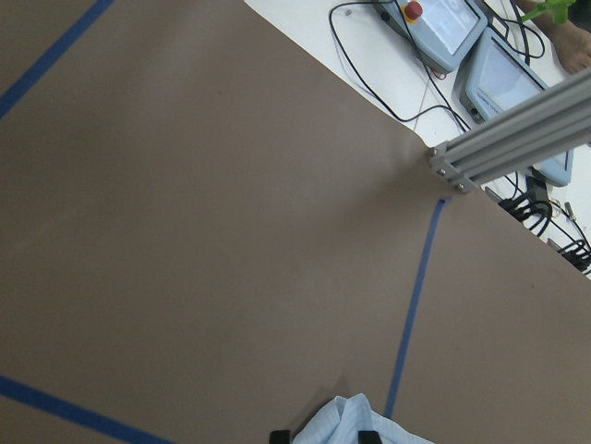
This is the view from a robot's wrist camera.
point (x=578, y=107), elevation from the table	167 millimeters.
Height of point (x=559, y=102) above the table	157 millimeters.
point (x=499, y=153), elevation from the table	81 millimeters.
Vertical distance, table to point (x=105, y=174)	0 millimeters.
